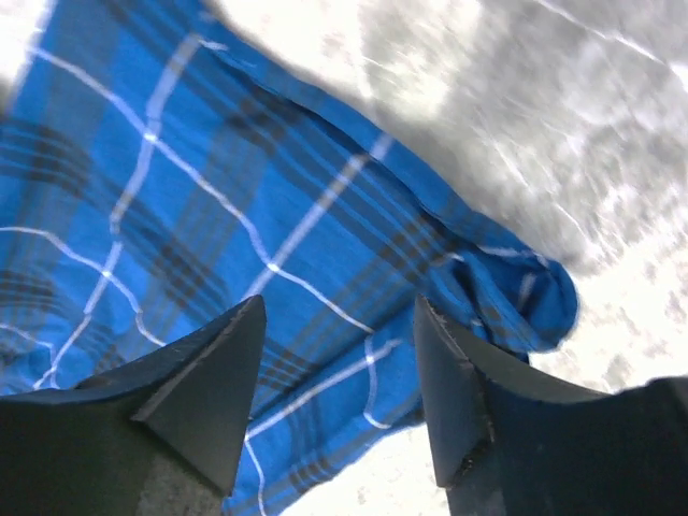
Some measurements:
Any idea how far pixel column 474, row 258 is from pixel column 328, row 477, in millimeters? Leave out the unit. 179
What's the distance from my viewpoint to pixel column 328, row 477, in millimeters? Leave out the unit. 273
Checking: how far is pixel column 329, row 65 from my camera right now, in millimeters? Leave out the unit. 200
